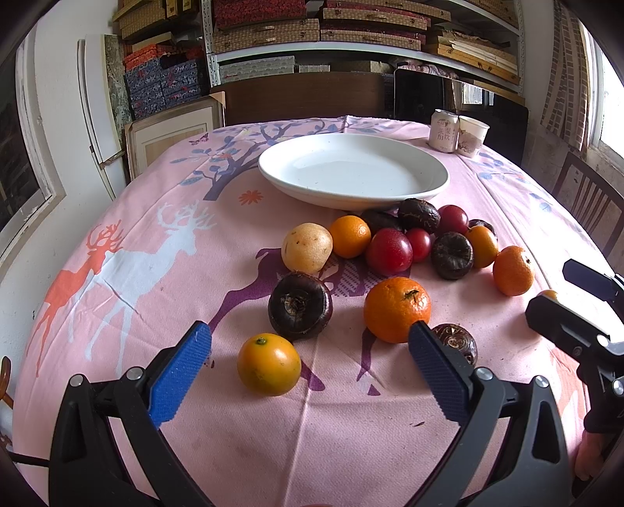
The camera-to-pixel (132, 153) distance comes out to 1013 millimetres.
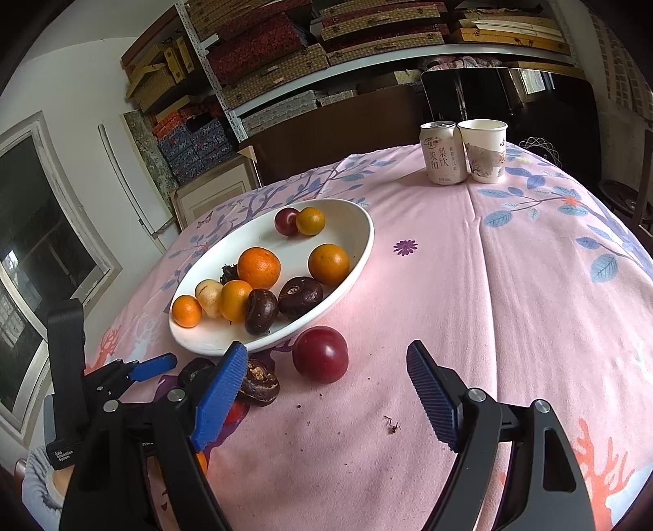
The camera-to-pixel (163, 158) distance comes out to 1248 millimetres.
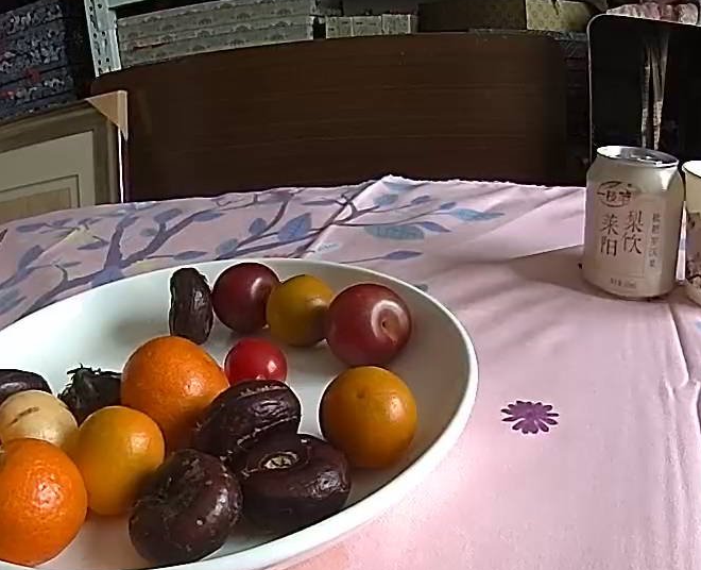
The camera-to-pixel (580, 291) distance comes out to 404 millimetres.
